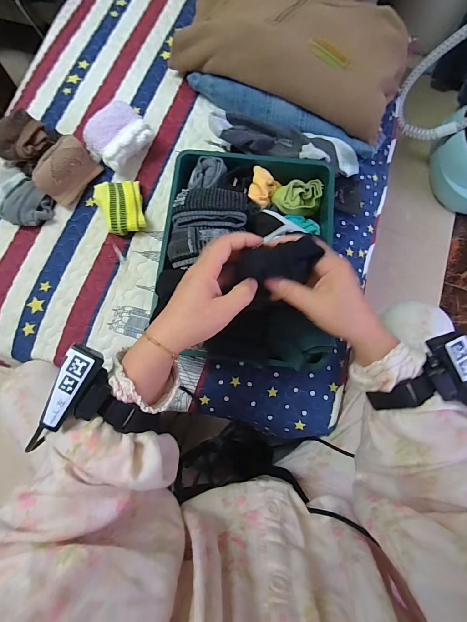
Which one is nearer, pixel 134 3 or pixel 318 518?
pixel 318 518

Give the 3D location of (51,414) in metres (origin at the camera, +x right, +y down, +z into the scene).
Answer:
(-0.150, 0.086, 0.263)

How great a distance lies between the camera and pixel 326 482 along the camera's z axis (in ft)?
1.505

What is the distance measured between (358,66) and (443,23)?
882mm

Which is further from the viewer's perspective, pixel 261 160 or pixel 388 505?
pixel 261 160

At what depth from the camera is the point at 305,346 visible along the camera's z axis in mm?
388

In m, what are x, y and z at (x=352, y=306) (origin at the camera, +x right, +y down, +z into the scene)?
(0.116, -0.004, 0.312)

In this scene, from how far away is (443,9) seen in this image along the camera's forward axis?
1022mm

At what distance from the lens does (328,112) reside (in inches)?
21.86

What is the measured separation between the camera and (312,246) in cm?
30.6

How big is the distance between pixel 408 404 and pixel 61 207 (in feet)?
1.927

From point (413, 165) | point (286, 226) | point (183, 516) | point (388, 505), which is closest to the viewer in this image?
point (388, 505)

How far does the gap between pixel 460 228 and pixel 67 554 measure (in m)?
1.282

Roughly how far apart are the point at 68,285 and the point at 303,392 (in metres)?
0.405

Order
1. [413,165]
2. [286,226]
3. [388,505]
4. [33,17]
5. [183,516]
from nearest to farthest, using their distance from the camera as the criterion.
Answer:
[388,505] → [183,516] → [286,226] → [33,17] → [413,165]

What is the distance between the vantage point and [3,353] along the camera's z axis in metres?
0.529

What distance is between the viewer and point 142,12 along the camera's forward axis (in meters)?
0.678

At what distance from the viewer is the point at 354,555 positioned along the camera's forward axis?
0.276 m

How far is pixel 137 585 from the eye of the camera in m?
0.233

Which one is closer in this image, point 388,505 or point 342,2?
point 388,505

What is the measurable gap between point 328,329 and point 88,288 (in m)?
0.380

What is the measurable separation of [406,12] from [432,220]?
718mm

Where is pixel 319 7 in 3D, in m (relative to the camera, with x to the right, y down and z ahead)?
(0.149, -0.523, 0.549)
